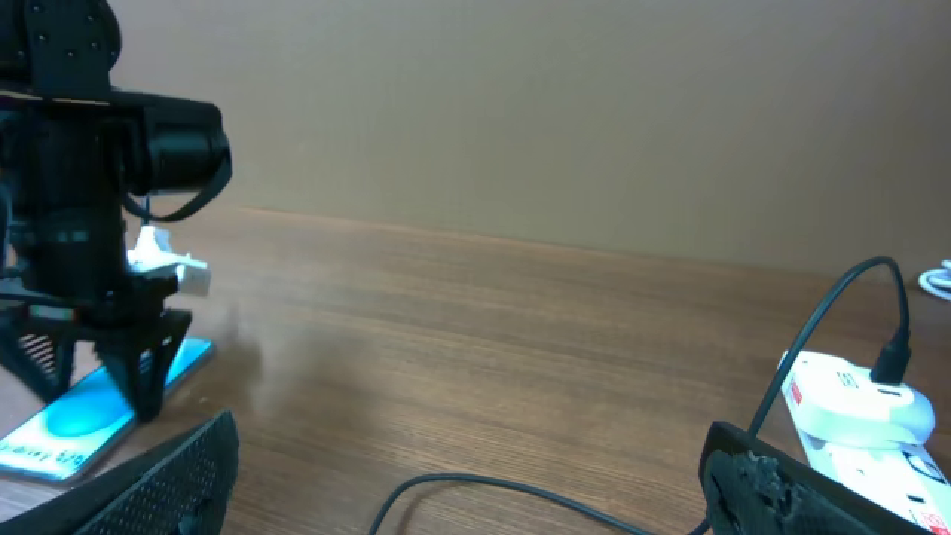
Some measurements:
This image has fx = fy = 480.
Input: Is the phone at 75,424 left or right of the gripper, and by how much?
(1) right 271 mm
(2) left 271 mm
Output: (2) left 271 mm
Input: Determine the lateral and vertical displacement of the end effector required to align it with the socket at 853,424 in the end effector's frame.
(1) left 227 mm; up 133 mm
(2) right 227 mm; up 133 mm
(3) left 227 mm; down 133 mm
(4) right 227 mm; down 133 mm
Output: (4) right 227 mm; down 133 mm
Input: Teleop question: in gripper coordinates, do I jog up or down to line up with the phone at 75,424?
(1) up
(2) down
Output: (2) down
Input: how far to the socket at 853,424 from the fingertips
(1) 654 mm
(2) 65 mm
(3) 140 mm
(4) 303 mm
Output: (4) 303 mm
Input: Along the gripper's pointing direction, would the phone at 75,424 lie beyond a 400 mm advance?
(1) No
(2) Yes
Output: (1) No
